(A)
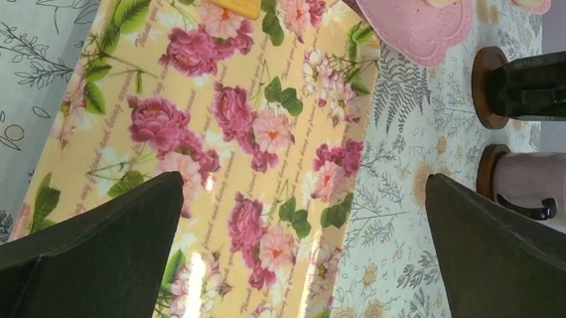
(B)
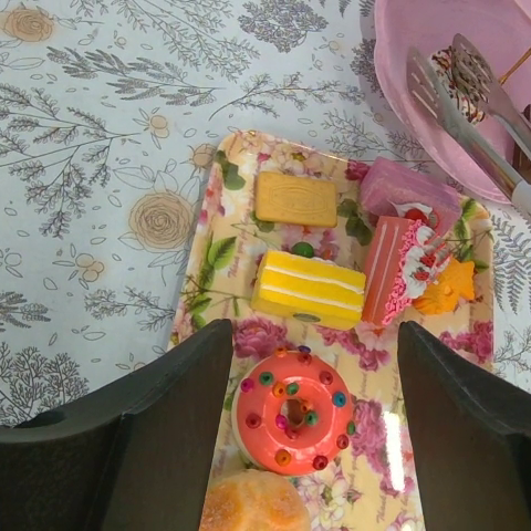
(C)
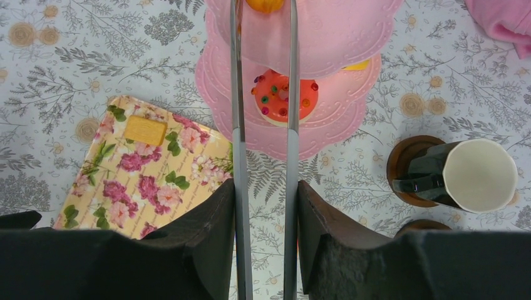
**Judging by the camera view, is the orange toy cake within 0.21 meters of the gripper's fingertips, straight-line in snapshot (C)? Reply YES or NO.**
YES

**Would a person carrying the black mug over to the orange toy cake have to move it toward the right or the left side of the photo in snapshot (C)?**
left

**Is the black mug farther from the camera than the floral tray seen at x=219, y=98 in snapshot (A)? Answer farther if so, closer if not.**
farther

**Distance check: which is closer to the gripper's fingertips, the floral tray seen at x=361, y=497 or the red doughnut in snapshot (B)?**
the red doughnut

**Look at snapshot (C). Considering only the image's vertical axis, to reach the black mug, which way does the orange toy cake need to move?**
down

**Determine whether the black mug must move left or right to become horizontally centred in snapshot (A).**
left

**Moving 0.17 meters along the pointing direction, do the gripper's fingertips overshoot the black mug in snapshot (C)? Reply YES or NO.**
YES

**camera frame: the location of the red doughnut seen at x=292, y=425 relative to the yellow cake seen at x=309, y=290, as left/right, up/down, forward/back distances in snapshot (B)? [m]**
left: 0.009 meters, then down: 0.074 meters, then back: 0.019 meters

